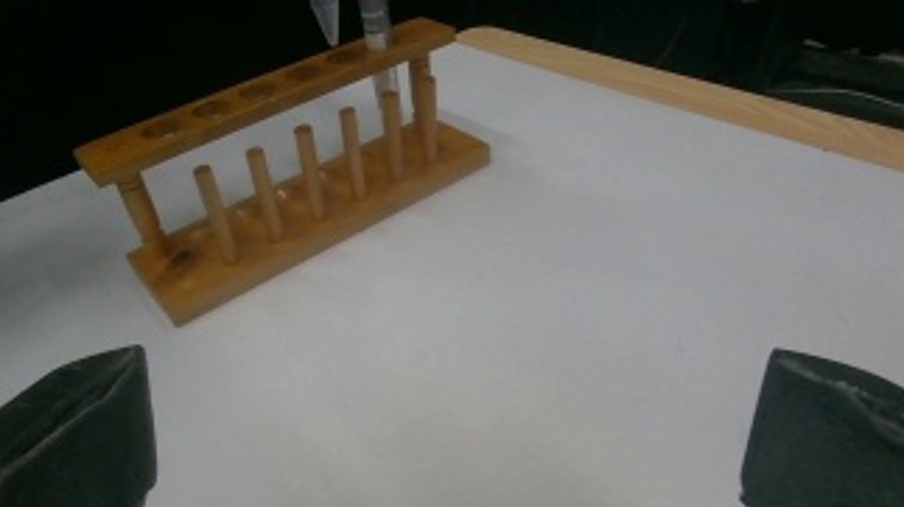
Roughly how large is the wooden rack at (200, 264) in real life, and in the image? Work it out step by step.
True size ≈ 20.8 cm
Edges: (139, 231), (433, 80)
Apparent size = √((433 - 139)² + (231 - 80)²) = 331 px
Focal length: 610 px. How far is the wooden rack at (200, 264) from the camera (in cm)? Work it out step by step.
Depth = focal length · true size / apparent size = 610 · 20.8 / 331 = 38.3 cm
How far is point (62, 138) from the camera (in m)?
0.981
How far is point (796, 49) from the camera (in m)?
1.689
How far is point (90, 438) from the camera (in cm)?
7.1
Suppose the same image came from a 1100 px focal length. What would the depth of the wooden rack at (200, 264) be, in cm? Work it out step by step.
Depth = focal length · true size / apparent size = 1100 · 20.8 / 331 = 69.1 cm
